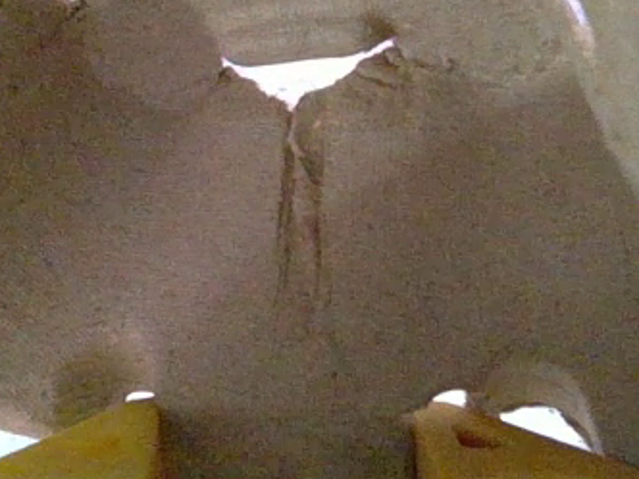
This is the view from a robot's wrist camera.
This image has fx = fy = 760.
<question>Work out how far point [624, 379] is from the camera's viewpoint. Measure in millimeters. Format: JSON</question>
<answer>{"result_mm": 83}</answer>
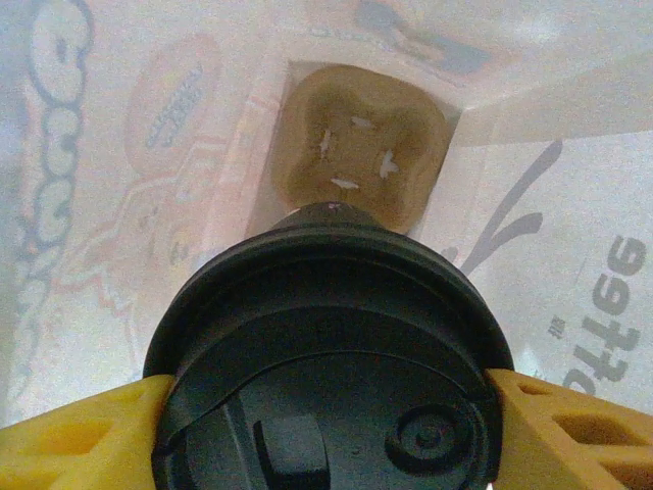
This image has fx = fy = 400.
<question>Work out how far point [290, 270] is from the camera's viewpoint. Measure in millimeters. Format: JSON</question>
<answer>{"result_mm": 84}</answer>
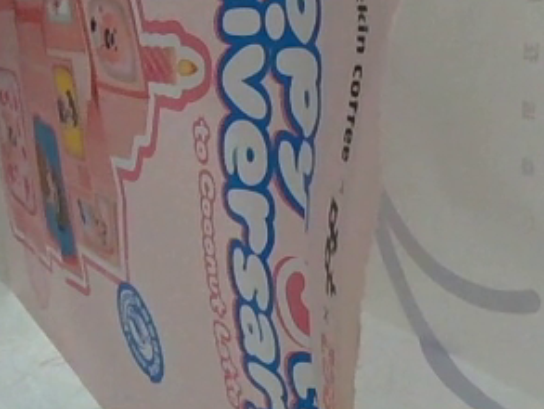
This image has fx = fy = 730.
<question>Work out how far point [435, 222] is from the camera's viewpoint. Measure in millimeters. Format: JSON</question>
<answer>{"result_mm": 269}</answer>
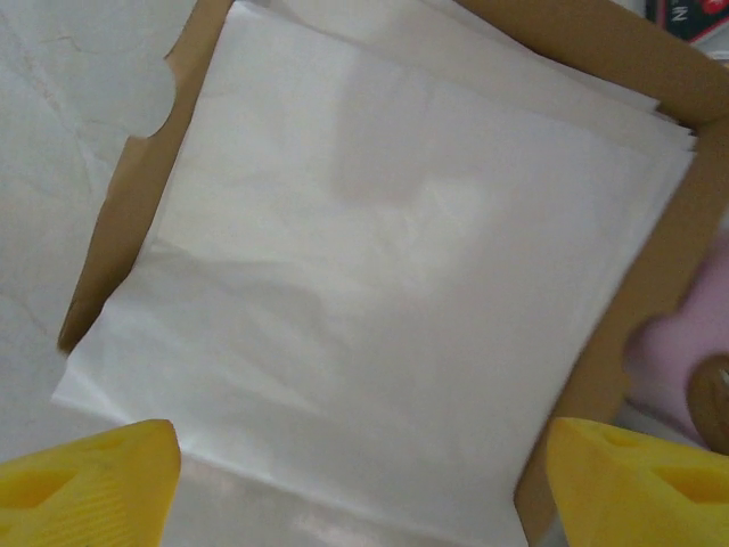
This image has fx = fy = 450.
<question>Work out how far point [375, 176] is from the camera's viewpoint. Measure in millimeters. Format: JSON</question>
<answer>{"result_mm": 197}</answer>
